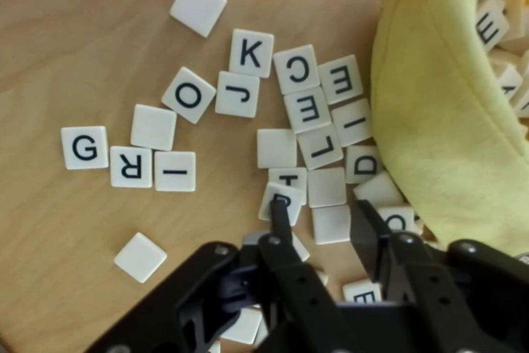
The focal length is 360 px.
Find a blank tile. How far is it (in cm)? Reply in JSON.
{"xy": [140, 258], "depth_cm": 17.9}
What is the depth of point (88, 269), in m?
0.18
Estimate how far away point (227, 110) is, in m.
0.17
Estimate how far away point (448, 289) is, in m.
0.09
